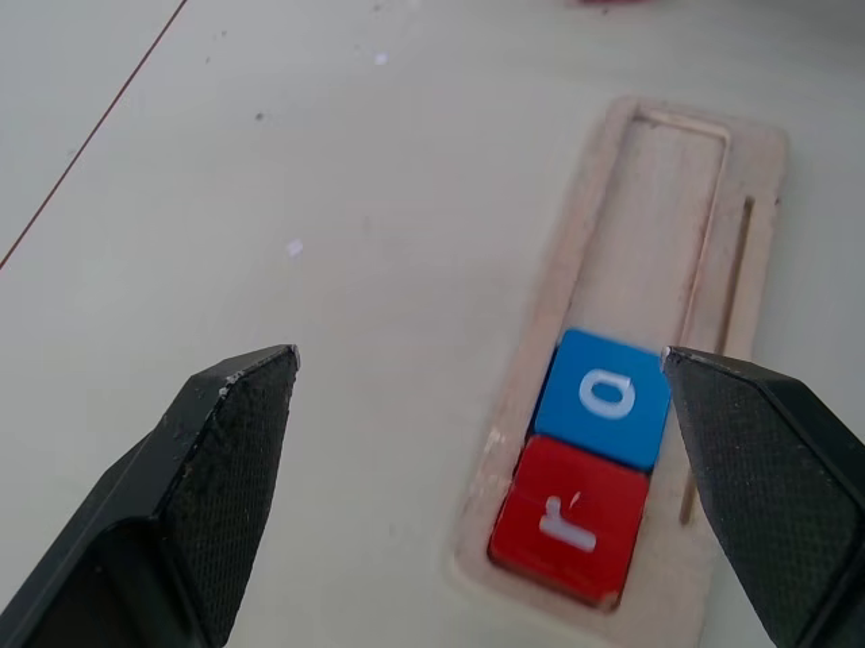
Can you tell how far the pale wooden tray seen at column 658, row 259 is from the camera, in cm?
Somewhere near 16.2cm.
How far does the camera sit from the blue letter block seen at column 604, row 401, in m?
Somewhere near 0.141m.
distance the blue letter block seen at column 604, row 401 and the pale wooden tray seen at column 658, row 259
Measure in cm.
It's about 5.2cm.
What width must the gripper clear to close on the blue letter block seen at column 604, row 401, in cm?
Roughly 3.1cm.
